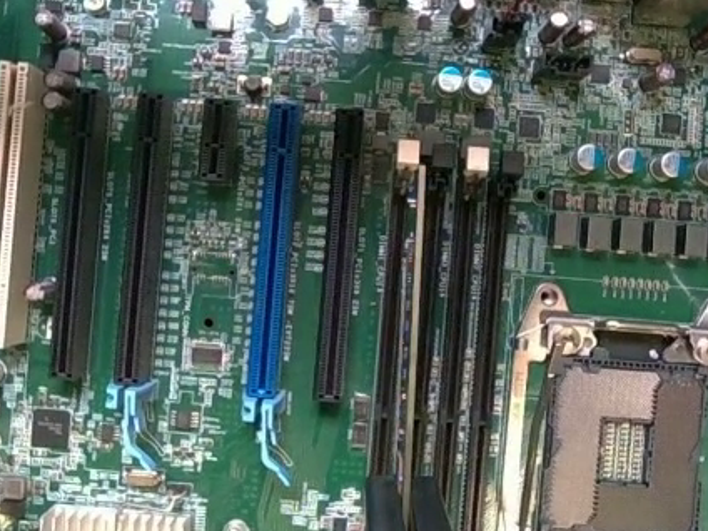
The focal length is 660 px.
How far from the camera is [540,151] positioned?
0.212 meters

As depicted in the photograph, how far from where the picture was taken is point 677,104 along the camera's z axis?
0.698ft

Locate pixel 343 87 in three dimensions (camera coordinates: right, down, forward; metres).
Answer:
(-0.003, -0.058, 0.211)

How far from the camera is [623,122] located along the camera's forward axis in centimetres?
21.2

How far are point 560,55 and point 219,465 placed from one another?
6.61 inches

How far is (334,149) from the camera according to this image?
0.204 metres

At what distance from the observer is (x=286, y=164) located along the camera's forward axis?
20.3 cm

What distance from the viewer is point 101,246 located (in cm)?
20.9

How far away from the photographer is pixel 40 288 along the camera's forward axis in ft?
0.658

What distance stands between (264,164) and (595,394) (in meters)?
0.128

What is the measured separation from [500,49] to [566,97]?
27mm

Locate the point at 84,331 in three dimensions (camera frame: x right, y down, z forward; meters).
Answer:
(-0.085, 0.021, 0.207)

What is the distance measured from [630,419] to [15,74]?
219 millimetres

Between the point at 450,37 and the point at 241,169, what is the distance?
0.080 meters

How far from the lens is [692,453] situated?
211mm

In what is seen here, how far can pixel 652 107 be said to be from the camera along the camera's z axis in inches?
8.37

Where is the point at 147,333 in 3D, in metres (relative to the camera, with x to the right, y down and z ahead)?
(-0.065, 0.021, 0.208)

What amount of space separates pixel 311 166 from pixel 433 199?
4.0 centimetres
